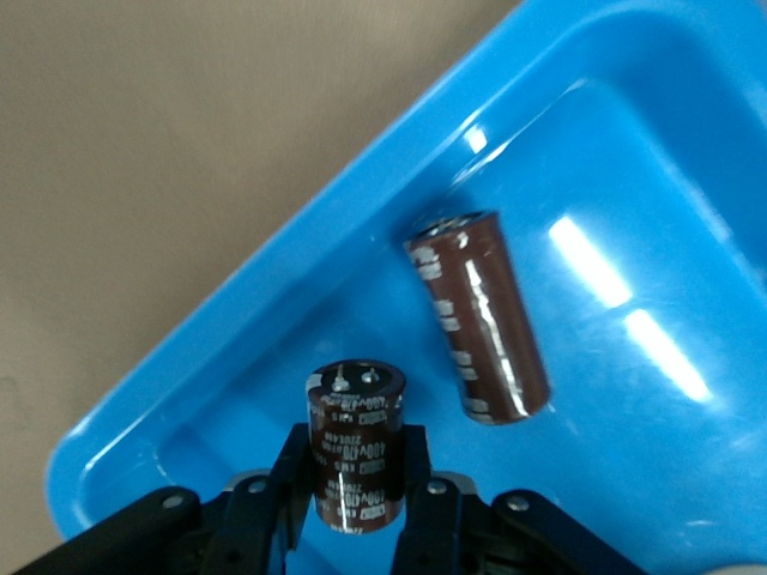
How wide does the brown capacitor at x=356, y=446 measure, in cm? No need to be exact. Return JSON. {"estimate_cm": 3}
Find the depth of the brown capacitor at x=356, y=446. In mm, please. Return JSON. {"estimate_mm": 131}
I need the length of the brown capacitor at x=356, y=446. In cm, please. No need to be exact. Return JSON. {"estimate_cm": 5}
